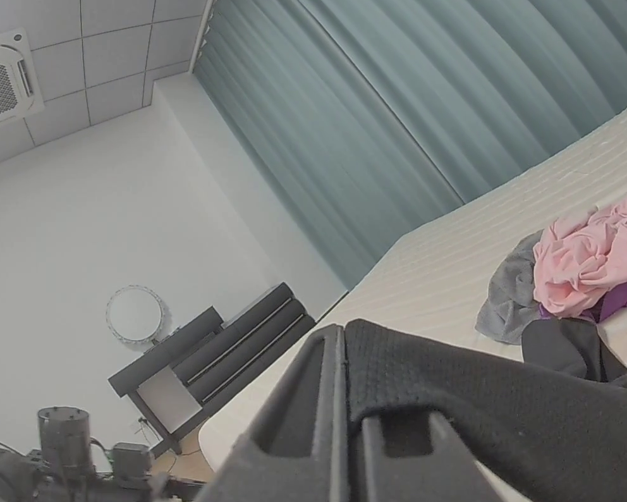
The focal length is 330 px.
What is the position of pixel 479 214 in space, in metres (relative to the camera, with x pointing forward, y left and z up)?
(1.227, -0.667, 0.123)

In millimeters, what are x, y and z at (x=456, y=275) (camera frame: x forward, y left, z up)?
(928, -416, -86)

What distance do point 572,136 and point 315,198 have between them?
200.1 cm

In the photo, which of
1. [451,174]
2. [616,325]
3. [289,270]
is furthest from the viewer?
[289,270]

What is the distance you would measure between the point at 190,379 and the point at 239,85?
250.4 centimetres

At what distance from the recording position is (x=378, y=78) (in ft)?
5.702

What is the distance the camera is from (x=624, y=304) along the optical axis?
35.9 cm

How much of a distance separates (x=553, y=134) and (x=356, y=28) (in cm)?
126.6

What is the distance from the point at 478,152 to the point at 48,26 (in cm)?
293.3

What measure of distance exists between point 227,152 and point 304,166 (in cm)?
90.3

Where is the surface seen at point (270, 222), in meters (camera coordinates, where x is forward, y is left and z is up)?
(3.085, 0.407, 0.260)

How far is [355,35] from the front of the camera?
1658mm

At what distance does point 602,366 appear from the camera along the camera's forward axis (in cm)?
31.4

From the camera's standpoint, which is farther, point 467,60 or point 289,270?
point 289,270

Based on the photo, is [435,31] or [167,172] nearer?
[435,31]

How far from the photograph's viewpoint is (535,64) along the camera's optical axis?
1.130 metres

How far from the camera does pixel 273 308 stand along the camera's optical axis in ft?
9.806

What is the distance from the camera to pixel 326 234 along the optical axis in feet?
9.797

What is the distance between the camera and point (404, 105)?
1.735 metres

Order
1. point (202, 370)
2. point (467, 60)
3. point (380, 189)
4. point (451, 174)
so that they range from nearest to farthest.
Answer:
point (467, 60) < point (451, 174) < point (380, 189) < point (202, 370)

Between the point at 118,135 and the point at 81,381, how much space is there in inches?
91.33

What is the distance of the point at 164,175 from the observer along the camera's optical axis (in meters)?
3.116

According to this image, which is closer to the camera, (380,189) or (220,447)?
(220,447)
